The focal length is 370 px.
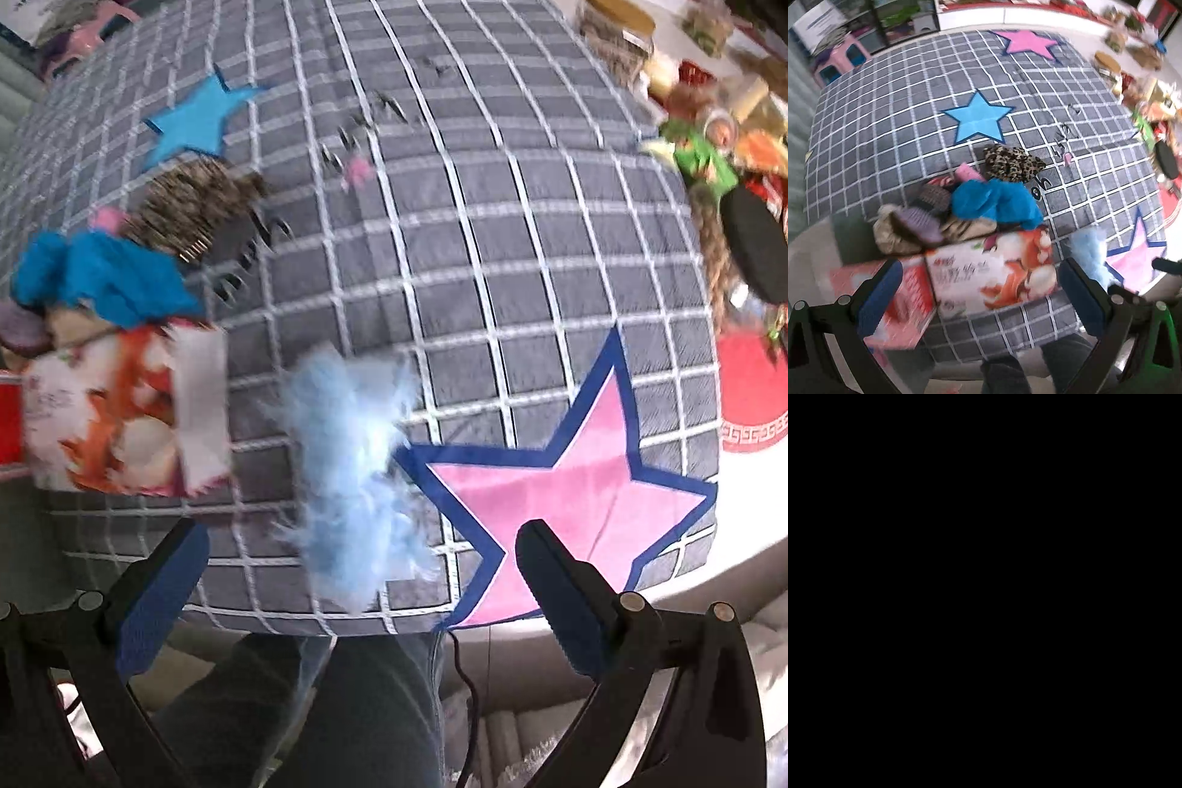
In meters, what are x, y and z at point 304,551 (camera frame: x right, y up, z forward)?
(-0.044, -0.078, 0.170)

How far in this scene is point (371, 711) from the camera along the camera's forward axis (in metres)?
0.249

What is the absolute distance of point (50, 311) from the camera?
16.0cm

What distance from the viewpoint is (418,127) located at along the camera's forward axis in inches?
8.12

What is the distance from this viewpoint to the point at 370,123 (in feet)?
0.682

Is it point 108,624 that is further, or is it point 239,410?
point 239,410

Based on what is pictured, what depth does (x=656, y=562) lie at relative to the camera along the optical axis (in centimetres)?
19.0

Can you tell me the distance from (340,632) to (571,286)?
10.27 inches

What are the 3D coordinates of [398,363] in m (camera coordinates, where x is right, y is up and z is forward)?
(0.003, 0.017, 0.210)

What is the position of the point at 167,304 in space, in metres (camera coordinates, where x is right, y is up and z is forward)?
(-0.115, 0.048, 0.162)

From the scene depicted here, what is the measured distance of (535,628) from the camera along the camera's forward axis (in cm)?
68.8

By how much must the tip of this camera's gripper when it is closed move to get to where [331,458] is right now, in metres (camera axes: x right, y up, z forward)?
(-0.019, 0.014, 0.043)

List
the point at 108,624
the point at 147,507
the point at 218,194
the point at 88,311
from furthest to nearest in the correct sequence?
the point at 147,507 → the point at 218,194 → the point at 88,311 → the point at 108,624

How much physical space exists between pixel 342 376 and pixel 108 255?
0.131 metres

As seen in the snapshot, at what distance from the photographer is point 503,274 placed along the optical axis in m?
0.206

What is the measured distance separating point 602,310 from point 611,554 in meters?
0.151

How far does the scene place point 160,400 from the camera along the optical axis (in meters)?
0.153

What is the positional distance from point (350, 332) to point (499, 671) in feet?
2.913

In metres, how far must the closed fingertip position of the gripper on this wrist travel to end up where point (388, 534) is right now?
0.050

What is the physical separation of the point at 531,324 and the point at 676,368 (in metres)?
0.109

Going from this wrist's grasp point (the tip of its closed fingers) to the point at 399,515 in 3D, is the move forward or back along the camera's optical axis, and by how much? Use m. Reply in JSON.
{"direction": "forward", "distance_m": 0.048}

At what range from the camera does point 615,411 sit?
0.650ft

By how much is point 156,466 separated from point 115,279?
9.3cm

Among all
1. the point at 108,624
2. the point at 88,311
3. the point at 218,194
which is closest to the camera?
the point at 108,624

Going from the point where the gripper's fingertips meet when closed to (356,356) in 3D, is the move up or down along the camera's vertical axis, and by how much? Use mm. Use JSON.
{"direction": "up", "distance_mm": 64}

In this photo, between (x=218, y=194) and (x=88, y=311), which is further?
(x=218, y=194)
